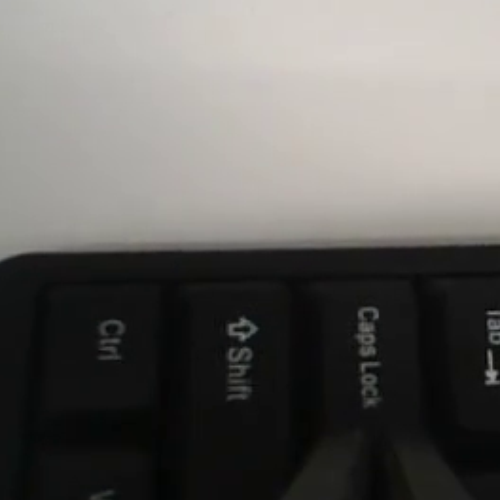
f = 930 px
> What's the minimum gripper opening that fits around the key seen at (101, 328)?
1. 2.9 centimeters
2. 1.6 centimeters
2.
